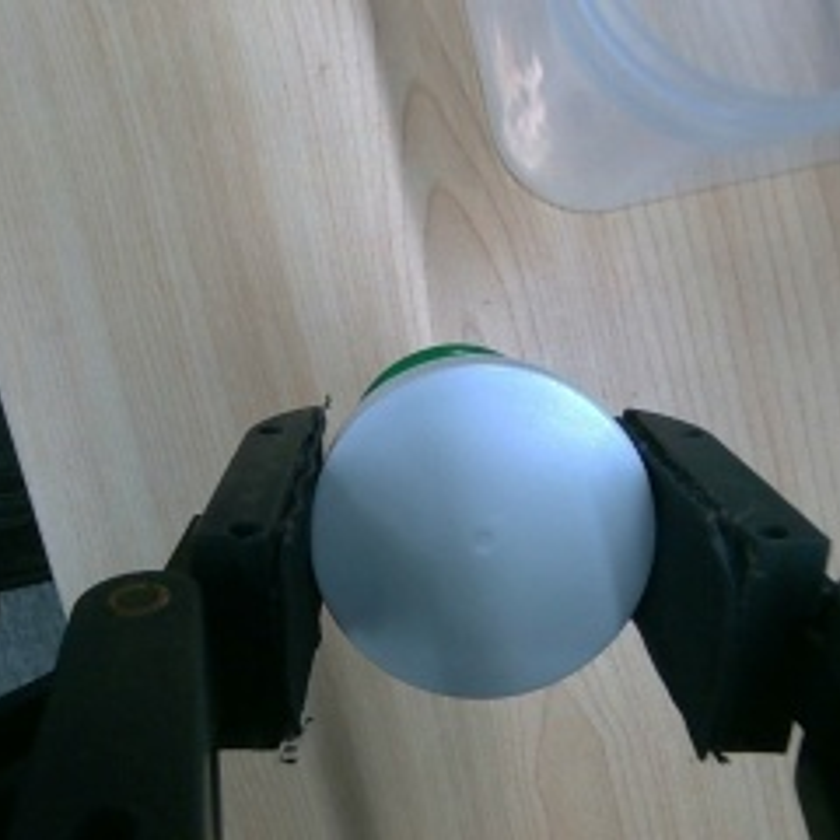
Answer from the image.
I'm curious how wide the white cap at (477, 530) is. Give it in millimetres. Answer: 38
